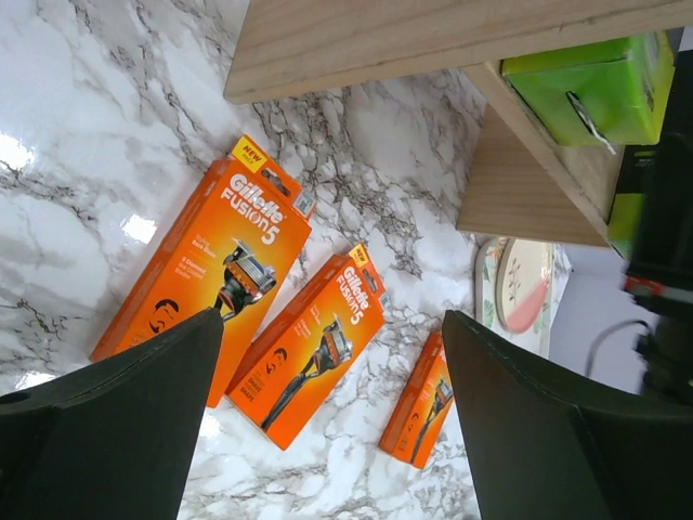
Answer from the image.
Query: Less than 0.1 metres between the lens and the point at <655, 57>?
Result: No
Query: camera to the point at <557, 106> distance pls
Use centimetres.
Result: Roughly 21.7 centimetres
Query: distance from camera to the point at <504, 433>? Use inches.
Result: Roughly 3.7 inches
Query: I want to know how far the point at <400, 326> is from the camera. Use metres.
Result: Roughly 0.553 metres
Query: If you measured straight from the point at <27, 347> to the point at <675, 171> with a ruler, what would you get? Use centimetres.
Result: Roughly 41.2 centimetres
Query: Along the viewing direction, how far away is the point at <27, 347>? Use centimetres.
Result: Roughly 26.7 centimetres
